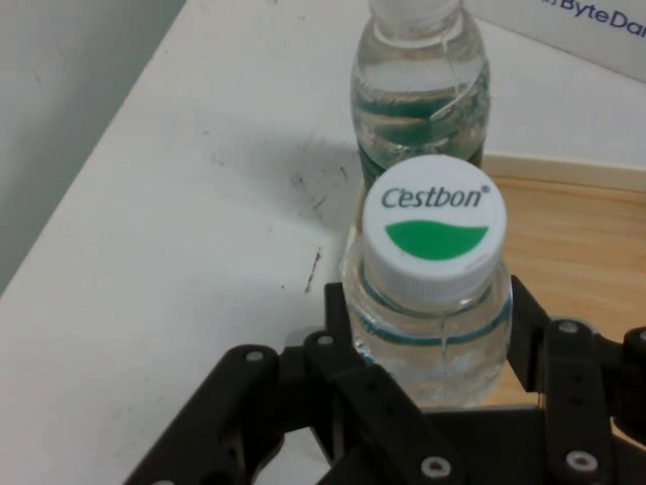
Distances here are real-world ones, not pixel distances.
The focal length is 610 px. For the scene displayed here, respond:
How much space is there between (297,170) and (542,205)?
152 mm

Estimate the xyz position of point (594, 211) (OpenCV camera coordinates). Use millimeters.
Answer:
(154, -17, 352)

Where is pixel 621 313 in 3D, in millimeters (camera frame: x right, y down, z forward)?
(157, 38, 326)

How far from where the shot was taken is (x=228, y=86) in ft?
1.416

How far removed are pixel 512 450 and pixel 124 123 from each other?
386mm

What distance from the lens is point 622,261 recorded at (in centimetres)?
33.8

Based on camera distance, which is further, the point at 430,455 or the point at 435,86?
the point at 435,86

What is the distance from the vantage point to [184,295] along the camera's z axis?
37.0 cm

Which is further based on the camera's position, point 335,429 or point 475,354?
point 475,354

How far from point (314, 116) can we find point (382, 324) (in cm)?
27.1

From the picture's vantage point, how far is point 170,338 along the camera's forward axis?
1.179 feet

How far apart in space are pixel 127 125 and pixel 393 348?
1.062 ft

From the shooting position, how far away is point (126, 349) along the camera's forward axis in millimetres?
361

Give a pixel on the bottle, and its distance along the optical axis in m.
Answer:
(429, 312), 0.153 m

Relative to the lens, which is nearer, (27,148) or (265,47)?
(265,47)

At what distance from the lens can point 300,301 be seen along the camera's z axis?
0.358 m

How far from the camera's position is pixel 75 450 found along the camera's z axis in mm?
341

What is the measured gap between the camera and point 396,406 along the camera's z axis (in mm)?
108
